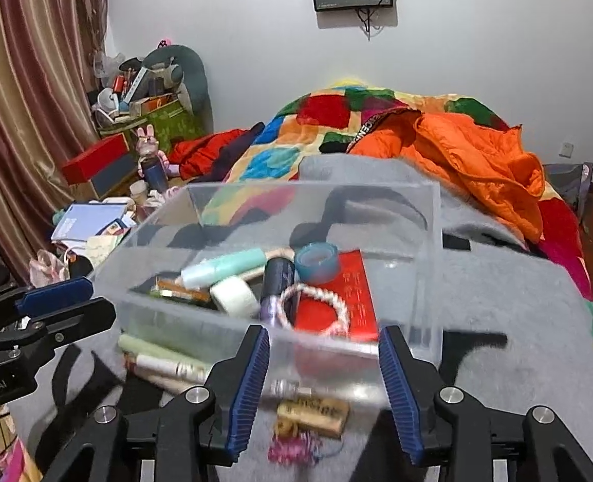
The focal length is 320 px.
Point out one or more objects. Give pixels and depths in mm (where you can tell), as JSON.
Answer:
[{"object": "pink trinket", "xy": [294, 450], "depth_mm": 154}, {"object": "red booklet", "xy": [349, 298], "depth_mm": 224}, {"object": "pink-white braided bracelet", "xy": [314, 308]}, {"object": "orange jacket", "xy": [471, 156], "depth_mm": 428}, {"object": "small tan box", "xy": [311, 417], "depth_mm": 164}]

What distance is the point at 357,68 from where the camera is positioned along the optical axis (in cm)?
150.4

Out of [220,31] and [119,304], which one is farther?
[220,31]

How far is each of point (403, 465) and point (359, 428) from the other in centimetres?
3.6

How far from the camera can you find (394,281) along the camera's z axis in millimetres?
258

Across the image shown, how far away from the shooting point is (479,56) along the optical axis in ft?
4.018

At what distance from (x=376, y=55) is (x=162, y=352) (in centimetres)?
168.4

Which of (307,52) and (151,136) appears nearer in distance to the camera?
(151,136)

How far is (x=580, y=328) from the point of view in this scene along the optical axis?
179mm

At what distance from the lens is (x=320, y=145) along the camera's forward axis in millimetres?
763

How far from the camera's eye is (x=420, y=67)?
1.389m

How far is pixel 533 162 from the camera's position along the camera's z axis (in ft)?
1.388

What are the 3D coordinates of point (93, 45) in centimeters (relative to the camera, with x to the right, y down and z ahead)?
(-139.8, -133.4, 151.4)

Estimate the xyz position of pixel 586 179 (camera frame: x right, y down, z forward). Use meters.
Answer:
(1.422, -0.332, 1.057)

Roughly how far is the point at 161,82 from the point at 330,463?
79.77 inches

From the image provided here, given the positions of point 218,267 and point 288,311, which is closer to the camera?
point 288,311

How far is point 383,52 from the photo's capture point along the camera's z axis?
1401 mm

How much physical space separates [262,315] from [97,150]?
1.212 meters
